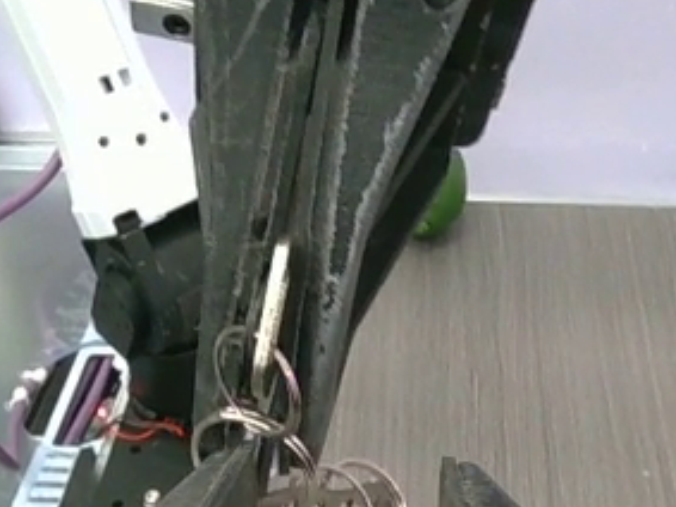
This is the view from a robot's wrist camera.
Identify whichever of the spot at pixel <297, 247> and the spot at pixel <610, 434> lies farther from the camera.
the spot at pixel <610, 434>
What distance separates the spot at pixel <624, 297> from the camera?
64.5 centimetres
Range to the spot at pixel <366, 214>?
14.7 centimetres
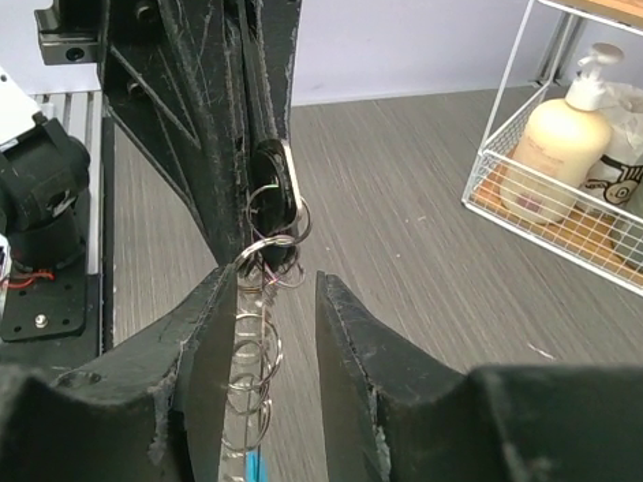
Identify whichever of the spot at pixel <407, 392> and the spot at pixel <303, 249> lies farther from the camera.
the spot at pixel <303, 249>
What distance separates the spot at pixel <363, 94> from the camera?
84.4 centimetres
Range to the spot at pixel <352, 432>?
7.2 centimetres
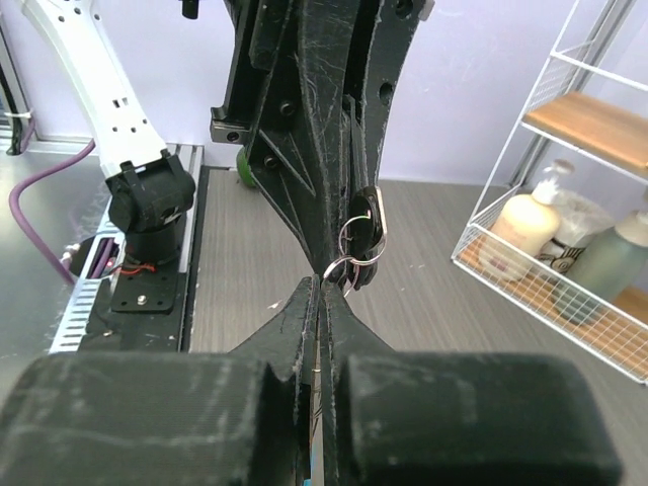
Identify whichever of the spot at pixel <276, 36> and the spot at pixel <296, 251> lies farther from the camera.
the spot at pixel <296, 251>
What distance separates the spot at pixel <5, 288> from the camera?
45.9 centimetres
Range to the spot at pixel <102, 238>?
54.5 centimetres
